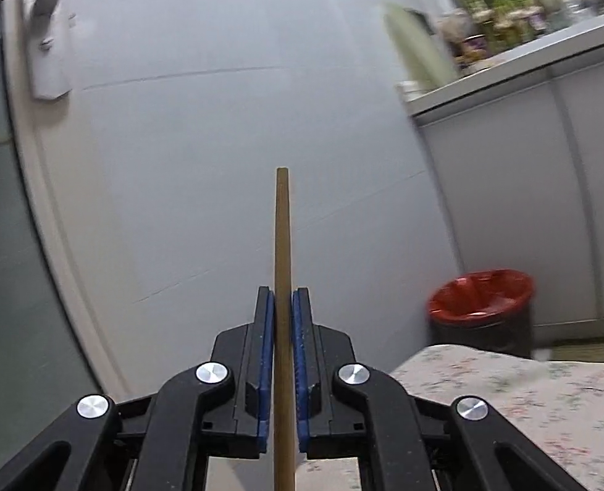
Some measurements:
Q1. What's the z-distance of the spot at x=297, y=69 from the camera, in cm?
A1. approximately 70.5 cm

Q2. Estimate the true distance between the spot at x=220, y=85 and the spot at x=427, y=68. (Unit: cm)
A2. approximately 69.2 cm

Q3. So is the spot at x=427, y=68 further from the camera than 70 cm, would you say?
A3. yes

